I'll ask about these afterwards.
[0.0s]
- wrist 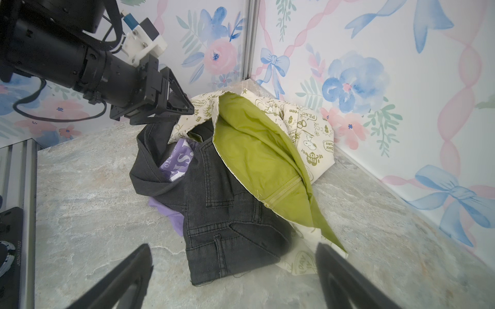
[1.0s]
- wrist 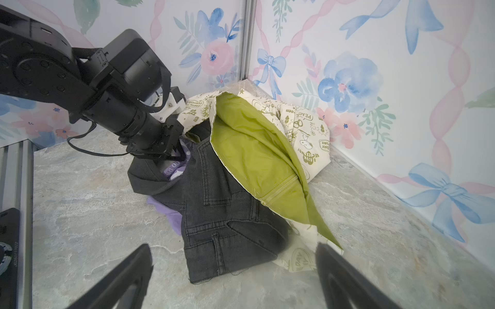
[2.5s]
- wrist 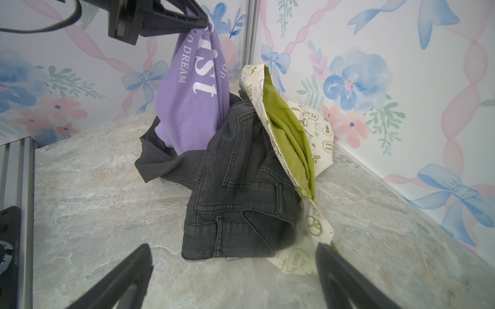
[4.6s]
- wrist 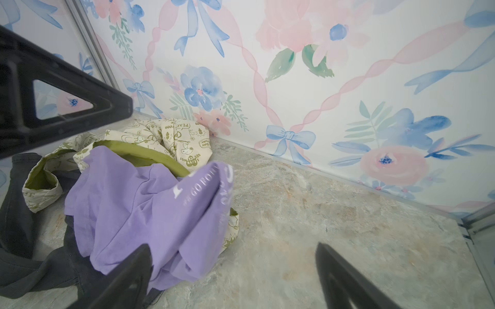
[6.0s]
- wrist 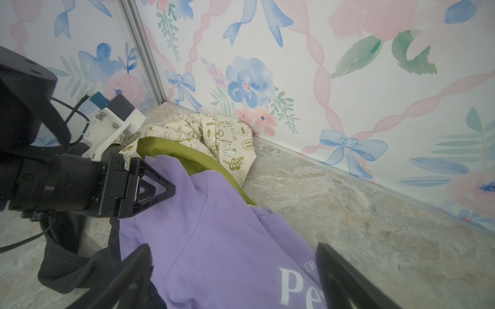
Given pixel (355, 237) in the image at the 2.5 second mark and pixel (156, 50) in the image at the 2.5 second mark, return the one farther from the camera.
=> Of the pair pixel (355, 237) in the image at the 2.5 second mark and pixel (156, 50) in the image at the 2.5 second mark, the one farther out is pixel (156, 50) in the image at the 2.5 second mark.
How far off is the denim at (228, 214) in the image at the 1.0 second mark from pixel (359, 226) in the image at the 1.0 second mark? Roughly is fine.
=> The segment joining pixel (359, 226) in the image at the 1.0 second mark and the denim at (228, 214) in the image at the 1.0 second mark has a length of 299 millimetres.
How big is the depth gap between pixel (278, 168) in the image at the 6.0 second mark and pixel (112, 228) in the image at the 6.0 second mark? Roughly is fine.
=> Subtracting the depth of pixel (112, 228) in the image at the 6.0 second mark from that of pixel (278, 168) in the image at the 6.0 second mark gives 188 millimetres.
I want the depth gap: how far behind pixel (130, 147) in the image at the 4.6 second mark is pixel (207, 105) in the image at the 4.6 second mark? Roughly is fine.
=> Behind pixel (130, 147) in the image at the 4.6 second mark, at a greater camera distance, sits pixel (207, 105) in the image at the 4.6 second mark, by 164 millimetres.
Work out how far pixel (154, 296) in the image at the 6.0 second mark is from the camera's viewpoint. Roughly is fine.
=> Looking through the camera, pixel (154, 296) in the image at the 6.0 second mark is about 269 millimetres away.
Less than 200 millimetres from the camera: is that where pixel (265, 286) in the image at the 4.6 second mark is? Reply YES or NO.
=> NO
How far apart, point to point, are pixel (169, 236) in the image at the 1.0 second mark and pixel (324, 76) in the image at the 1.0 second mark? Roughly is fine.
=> The estimated distance from pixel (324, 76) in the image at the 1.0 second mark to pixel (169, 236) in the image at the 1.0 second mark is 545 millimetres.
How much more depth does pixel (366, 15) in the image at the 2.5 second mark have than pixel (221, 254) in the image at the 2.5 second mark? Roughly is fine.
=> The distance from the camera to pixel (366, 15) in the image at the 2.5 second mark exceeds that to pixel (221, 254) in the image at the 2.5 second mark by 82 millimetres.
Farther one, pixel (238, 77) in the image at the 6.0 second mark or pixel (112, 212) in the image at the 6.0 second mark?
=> Of pixel (238, 77) in the image at the 6.0 second mark and pixel (112, 212) in the image at the 6.0 second mark, the one farther from the camera is pixel (238, 77) in the image at the 6.0 second mark.
